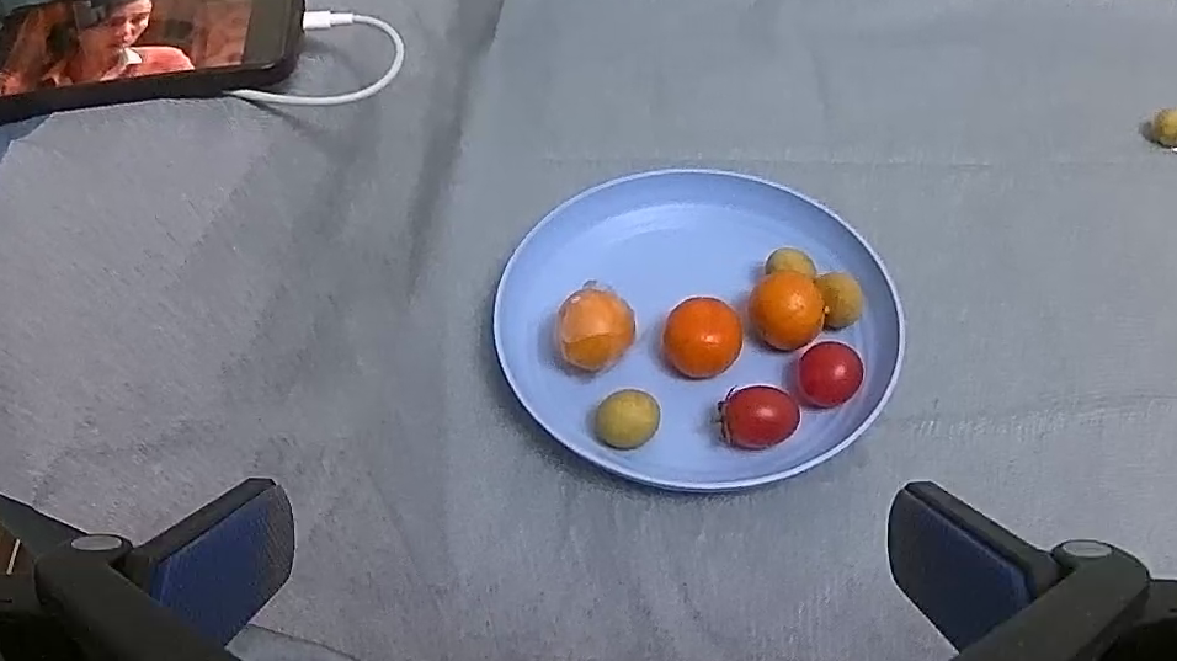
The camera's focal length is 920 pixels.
- which is smaller irl, the orange located at (701, 330) or the blue plate located at (654, 236)
- the orange
- Could you work out how the blue plate located at (654, 236) must move to reach the orange located at (701, 330), in terms of the camera's left/right, up/down and forward/back?
- right: 1.8 cm, down: 4.5 cm and back: 6.7 cm
